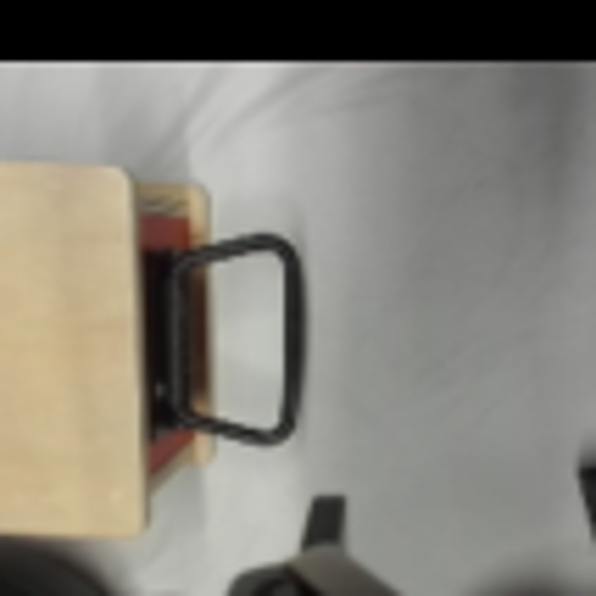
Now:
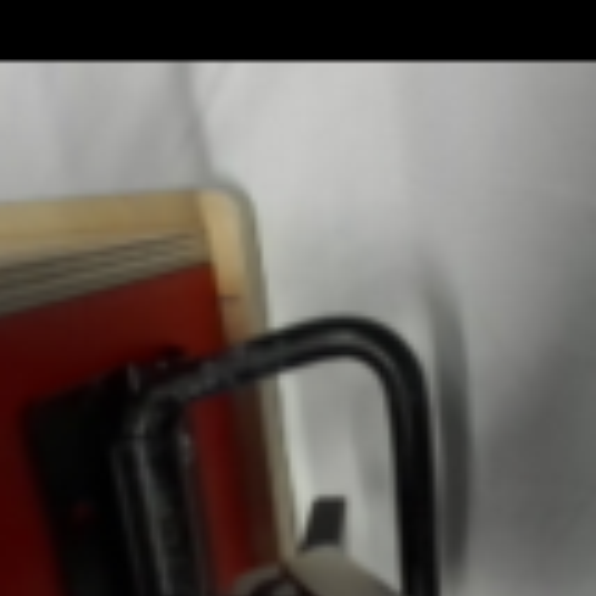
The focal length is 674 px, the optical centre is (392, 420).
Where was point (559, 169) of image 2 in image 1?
[349, 196]
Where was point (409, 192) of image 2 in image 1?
[286, 198]
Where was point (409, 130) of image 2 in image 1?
[287, 172]
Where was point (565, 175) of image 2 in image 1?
[351, 198]
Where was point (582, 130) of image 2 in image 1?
[358, 181]
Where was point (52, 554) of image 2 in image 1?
[147, 313]
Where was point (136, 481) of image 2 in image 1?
[173, 296]
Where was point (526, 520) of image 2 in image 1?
[332, 353]
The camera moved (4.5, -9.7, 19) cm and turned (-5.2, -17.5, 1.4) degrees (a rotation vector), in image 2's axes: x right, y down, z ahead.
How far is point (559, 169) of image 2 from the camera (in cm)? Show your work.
Same point in image 1: (349, 196)
Lens distortion: small
Without the rotation = (349, 196) rotated by (5.2, 17.5, -1.4) degrees = (554, 117)
Parallax in y = 117 − 169 = -52 px
Pixels from centre = 117 − 420 = -303 px
Depth = (focal length × move down − pixels from centre × move ahead) ÷ parallax = (674 × (-9.7) − (-303) × 19) ÷ (-52) = (-6537.8 − (-5757)) ÷ (-52) = -780.8 ÷ (-52) = 15.0 cm
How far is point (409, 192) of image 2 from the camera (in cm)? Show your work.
Same point in image 1: (286, 198)
Lens distortion: small
Without the rotation = (286, 198) rotated by (5.2, 17.5, -1.4) degrees = (487, 128)
Parallax in x = 487 − 409 = 78 px
Pixels from centre = 487 − 392 = 95 px
Depth = (focal length × move right − pixels from centre × move ahead) ÷ parallax = (674 × 4.5 − 95 × 19) ÷ 78 = (3033 − 1805) ÷ 78 = 1228 ÷ 78 = 15.7 cm
